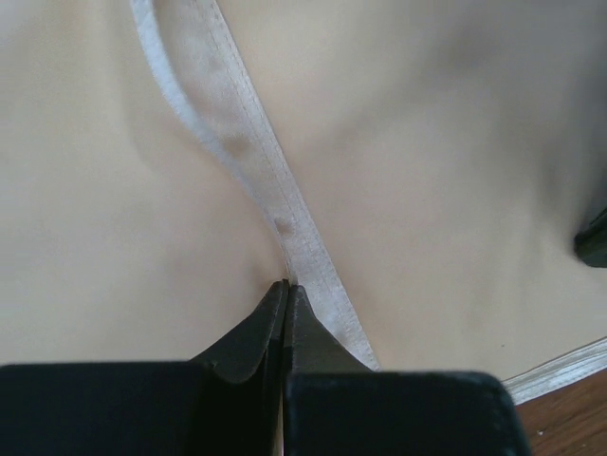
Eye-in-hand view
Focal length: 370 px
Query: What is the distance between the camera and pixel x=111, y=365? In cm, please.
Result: 3.4
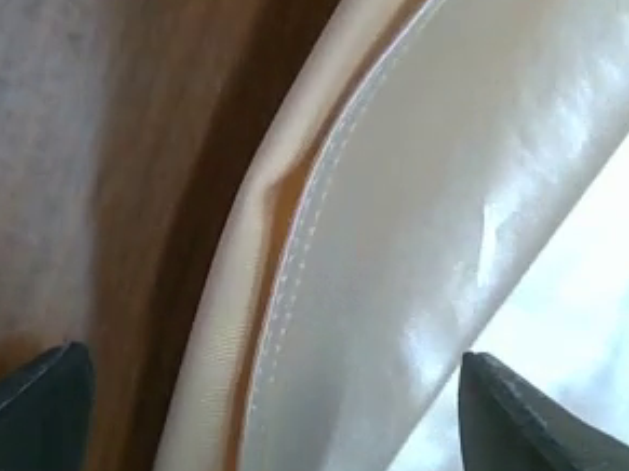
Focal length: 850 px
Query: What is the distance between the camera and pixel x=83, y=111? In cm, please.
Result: 15.8
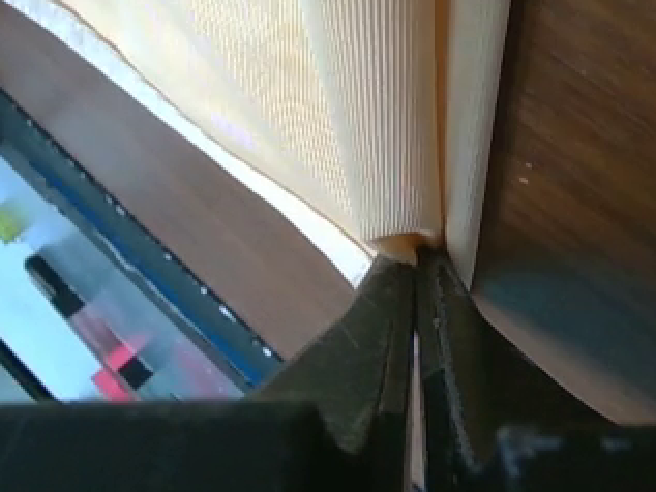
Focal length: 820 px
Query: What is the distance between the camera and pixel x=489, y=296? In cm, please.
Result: 14.5
